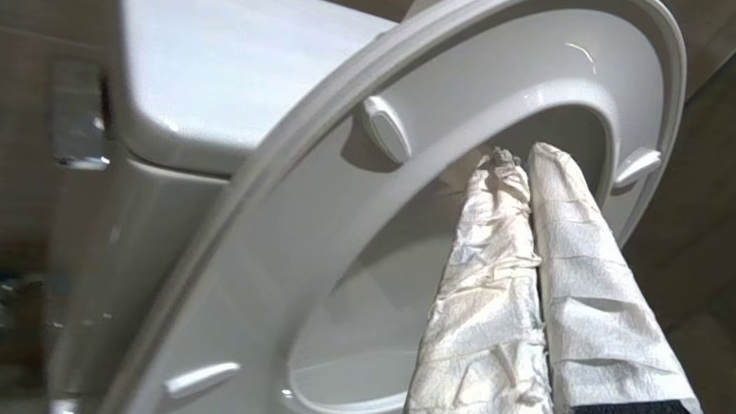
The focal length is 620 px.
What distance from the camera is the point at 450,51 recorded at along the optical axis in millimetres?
305

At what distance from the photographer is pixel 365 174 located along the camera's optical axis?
0.336 metres

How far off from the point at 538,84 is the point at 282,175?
0.489 feet

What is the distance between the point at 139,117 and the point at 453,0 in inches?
7.83

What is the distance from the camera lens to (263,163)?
317 mm

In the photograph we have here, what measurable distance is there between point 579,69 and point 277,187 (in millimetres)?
184

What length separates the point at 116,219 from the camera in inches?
16.56

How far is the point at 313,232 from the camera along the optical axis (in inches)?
13.83

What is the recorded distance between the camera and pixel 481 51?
1.023ft

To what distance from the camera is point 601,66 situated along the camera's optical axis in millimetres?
351

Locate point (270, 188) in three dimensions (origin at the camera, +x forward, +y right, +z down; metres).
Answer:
(0.323, -0.048, -0.010)

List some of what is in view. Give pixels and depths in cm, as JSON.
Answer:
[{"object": "raised seat", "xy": [313, 165], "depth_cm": 32.7}]

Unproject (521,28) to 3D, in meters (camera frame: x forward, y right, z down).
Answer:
(0.313, 0.080, -0.094)

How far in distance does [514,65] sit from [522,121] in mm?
33

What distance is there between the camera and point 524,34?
12.44 inches
